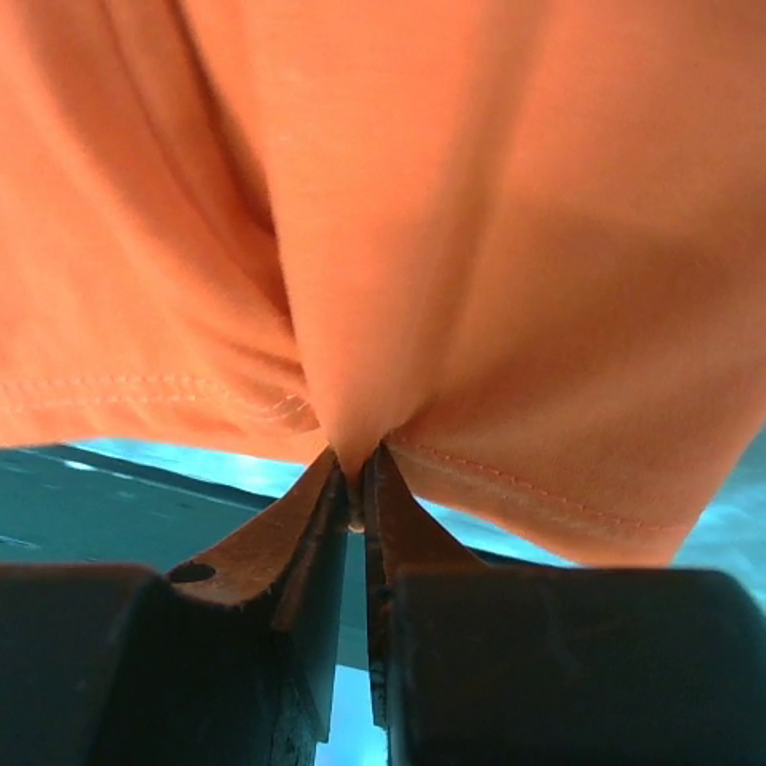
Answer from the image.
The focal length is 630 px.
How far are the pincers' tips from the orange cloth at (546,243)?
Options: 72mm | 35mm
Answer:
72mm
